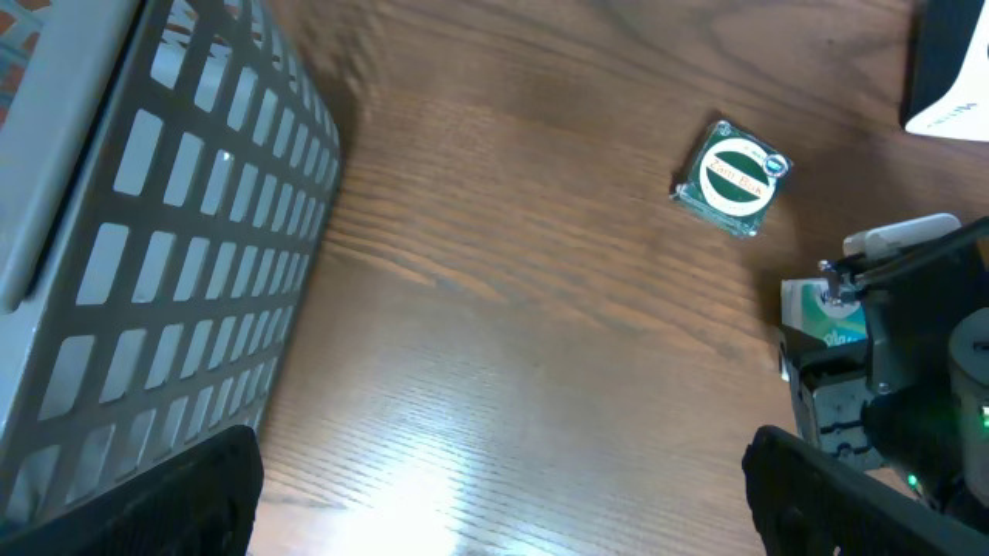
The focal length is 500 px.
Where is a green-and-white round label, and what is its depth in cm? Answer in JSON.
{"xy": [739, 167], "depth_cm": 35.9}
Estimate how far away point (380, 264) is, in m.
0.385
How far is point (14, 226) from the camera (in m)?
0.128
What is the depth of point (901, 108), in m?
0.382
